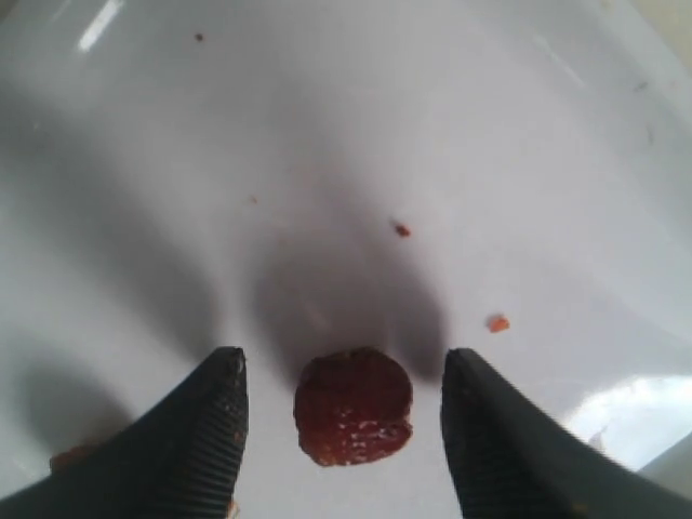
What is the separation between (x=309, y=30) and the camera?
0.363 ft

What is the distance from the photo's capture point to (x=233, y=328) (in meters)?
0.128

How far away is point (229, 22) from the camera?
0.110m

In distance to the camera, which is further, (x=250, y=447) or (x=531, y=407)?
(x=250, y=447)

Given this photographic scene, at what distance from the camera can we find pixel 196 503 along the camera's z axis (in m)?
0.084

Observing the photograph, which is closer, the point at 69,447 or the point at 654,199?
the point at 654,199

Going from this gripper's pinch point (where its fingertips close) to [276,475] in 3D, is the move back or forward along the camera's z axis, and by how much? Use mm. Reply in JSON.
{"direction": "forward", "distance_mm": 20}

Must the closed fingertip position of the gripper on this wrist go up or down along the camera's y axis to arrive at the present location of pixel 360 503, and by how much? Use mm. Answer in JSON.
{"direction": "down", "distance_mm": 38}

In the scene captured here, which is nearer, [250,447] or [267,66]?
[267,66]

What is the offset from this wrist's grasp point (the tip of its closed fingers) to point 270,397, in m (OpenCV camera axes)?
(-0.018, 0.008, 0.013)

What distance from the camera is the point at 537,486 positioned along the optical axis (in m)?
0.069

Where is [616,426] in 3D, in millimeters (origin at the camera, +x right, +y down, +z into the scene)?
(68, 47, 134)

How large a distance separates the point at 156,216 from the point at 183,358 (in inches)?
1.41

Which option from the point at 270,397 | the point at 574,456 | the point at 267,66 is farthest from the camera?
the point at 270,397

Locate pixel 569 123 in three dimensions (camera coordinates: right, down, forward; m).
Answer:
(0.048, -0.024, 0.114)

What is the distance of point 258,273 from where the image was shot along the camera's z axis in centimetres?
12.5

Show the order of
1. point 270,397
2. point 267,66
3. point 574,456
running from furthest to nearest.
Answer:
point 270,397 → point 267,66 → point 574,456

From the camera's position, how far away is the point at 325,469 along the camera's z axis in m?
0.139

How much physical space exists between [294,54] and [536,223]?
0.064 metres

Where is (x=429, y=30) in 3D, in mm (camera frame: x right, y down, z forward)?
(18, -42, 110)

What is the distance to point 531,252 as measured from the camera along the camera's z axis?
0.399 ft

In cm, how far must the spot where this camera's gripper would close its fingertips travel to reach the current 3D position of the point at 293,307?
2.0

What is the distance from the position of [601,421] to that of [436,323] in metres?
0.049

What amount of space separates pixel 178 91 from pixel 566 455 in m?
0.098

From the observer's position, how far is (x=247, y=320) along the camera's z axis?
128mm

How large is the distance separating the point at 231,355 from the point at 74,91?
64mm

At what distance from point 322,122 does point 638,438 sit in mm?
110
